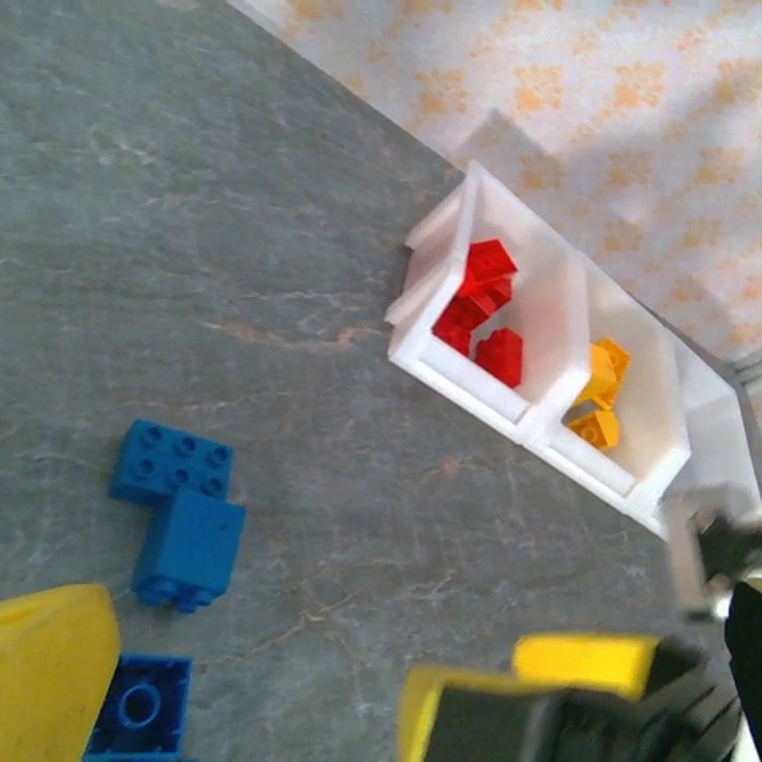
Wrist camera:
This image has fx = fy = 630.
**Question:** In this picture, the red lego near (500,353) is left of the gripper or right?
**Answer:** I'm going with right.

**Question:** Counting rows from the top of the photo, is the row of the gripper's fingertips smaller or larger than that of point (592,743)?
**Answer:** The row number is smaller for the gripper's fingertips.

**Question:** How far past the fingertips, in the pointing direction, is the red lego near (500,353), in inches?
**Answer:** I'd say 14.5 in.

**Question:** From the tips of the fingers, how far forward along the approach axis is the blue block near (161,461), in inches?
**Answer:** 6.5 in or so.

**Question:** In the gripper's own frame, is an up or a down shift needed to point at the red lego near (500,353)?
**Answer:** Shift down.

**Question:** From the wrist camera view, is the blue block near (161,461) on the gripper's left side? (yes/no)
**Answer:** Yes

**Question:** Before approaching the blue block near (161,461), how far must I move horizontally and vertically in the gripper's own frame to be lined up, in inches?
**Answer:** Shift 4.5 in left and 3.2 in down.

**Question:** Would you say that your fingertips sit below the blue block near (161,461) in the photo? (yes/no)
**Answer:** Yes.

